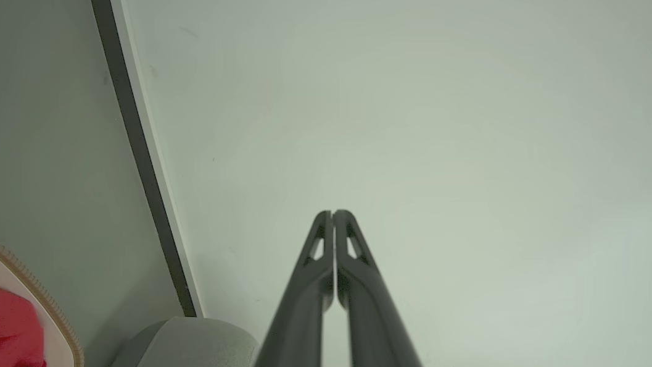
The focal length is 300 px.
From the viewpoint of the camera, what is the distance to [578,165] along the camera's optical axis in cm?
71.6

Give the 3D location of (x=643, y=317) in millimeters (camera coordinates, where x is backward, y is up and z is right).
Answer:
(-902, -439, 1041)

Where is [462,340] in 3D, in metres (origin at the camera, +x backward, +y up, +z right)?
(-0.984, -0.534, 0.467)

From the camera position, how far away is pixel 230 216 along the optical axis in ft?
2.662

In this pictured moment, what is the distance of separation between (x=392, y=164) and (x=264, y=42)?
0.393 meters

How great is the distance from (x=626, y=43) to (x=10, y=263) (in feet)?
3.565

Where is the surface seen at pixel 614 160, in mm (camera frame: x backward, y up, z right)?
(-703, 57, 704)

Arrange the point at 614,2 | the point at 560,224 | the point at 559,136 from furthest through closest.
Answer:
the point at 560,224 → the point at 559,136 → the point at 614,2

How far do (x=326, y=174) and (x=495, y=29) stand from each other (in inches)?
18.47

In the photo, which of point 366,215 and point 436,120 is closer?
point 436,120

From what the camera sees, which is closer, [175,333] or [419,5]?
[419,5]

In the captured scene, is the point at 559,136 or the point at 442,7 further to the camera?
the point at 559,136

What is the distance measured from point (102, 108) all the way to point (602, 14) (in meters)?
1.049

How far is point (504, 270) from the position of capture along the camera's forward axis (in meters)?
0.859

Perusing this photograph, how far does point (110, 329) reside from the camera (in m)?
0.648

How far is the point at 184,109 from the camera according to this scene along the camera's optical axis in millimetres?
694

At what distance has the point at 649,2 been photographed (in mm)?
564

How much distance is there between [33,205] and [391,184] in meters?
0.711

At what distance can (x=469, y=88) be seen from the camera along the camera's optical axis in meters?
0.657

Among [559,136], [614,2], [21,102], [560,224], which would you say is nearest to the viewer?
[21,102]

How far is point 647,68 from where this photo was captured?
0.615 meters

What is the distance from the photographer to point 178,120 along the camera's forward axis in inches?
27.77

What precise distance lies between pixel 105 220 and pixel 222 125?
1.085ft
